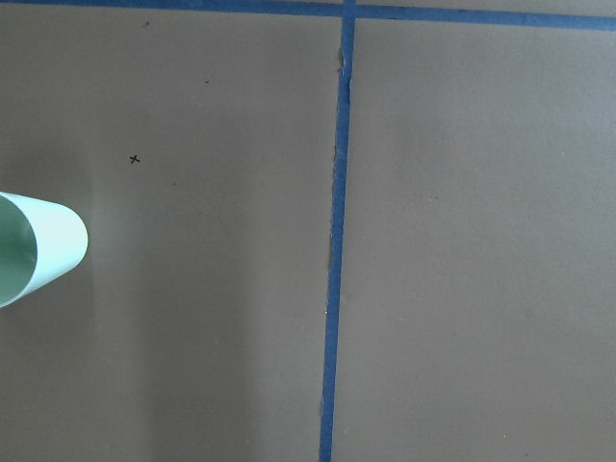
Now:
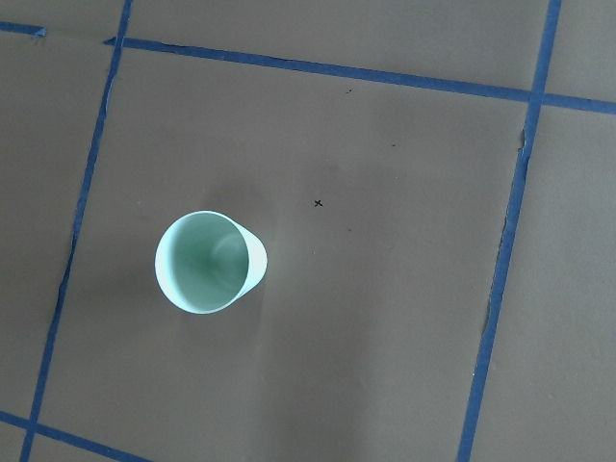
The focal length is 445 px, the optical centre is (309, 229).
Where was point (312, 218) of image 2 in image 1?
[131, 178]
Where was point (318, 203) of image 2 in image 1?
[134, 159]
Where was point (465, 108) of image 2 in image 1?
[277, 30]
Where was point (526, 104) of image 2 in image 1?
[340, 19]
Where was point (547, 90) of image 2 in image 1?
[359, 2]
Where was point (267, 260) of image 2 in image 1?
[87, 233]
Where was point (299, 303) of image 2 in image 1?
[134, 274]
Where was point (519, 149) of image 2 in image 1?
[339, 70]
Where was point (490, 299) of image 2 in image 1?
[331, 233]
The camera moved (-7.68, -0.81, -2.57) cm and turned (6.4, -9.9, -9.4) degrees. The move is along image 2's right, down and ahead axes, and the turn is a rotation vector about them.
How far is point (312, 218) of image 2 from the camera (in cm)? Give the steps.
In image 1: (131, 178)
Lens distortion: small
Without the rotation = (131, 178) rotated by (-6.4, 9.9, 9.4) degrees = (222, 209)
Parallax in x = 222 - 312 = -90 px
Pixels from centre = 222 - 309 = -87 px
Depth = (focal length * move right - pixels from centre * move ahead) / parallax = (445 * (-7.68) - (-87) * (-2.57)) / (-90) = (-3417.6 - 223.59) / (-90) = -3641.19 / (-90) = 40.5 cm
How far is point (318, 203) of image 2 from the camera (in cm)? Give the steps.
In image 1: (134, 159)
Lens distortion: small
Without the rotation = (134, 159) rotated by (-6.4, 9.9, 9.4) degrees = (228, 192)
Parallax in x = 228 - 318 = -90 px
Pixels from centre = 228 - 309 = -81 px
Depth = (focal length * move right - pixels from centre * move ahead) / parallax = (445 * (-7.68) - (-81) * (-2.57)) / (-90) = (-3417.6 - 208.17) / (-90) = -3625.77 / (-90) = 40.3 cm
